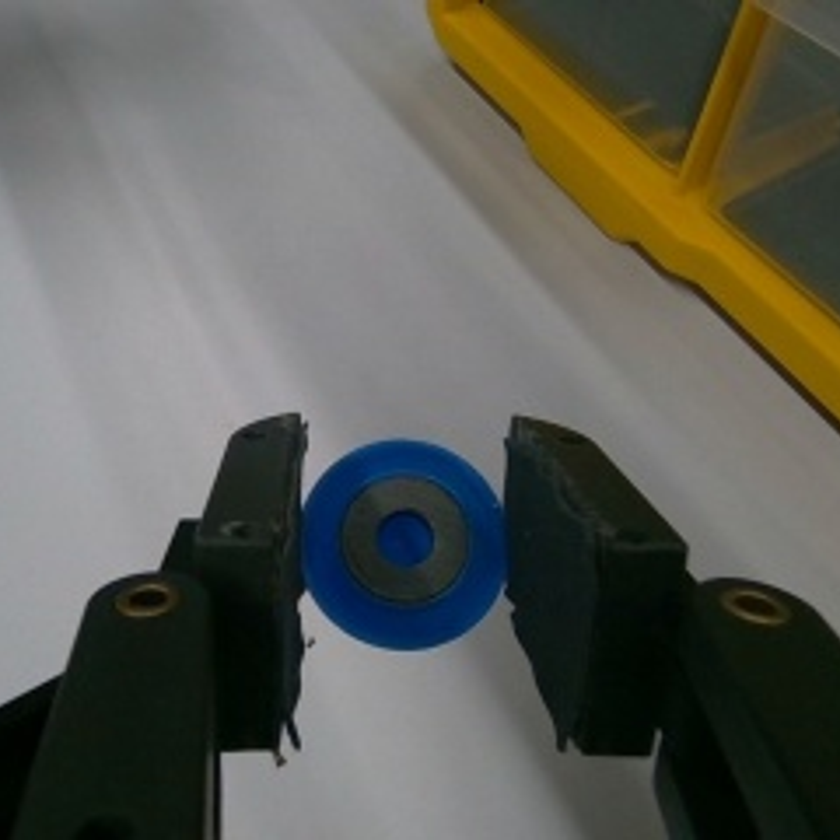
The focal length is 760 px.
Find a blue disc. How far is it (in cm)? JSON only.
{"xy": [404, 519], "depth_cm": 8.8}
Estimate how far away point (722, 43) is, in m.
0.195
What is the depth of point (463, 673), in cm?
18.8
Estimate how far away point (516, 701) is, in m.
0.183
